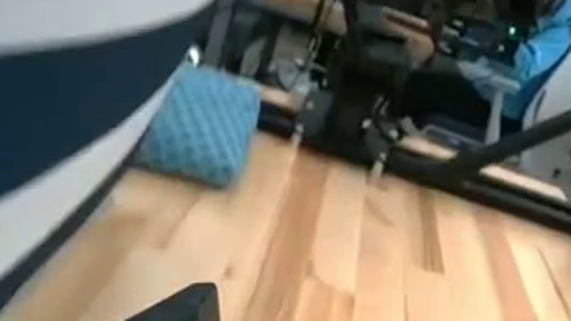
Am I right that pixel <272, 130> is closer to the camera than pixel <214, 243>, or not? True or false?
False.
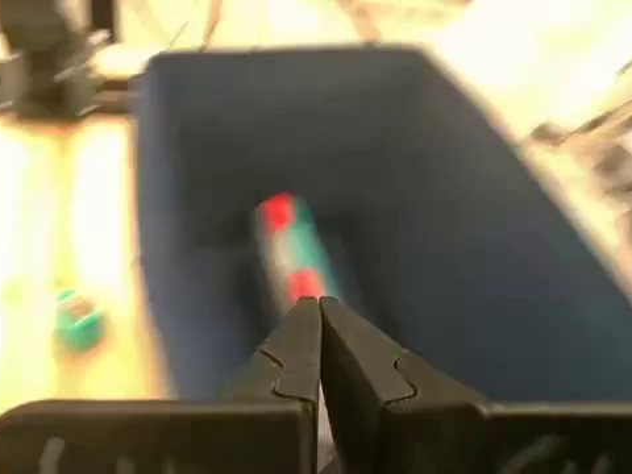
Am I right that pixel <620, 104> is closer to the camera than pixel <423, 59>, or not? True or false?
False.
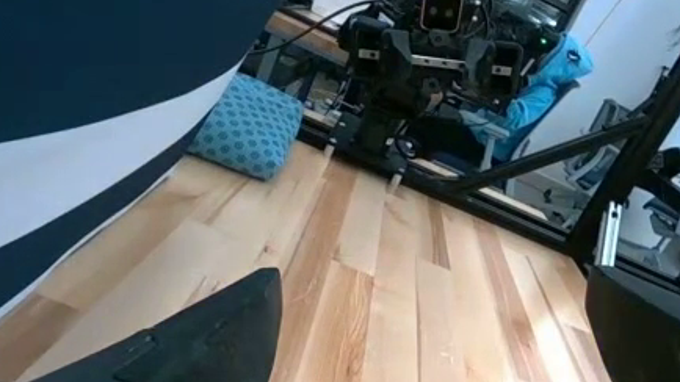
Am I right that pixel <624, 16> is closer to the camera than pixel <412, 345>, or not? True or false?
False.
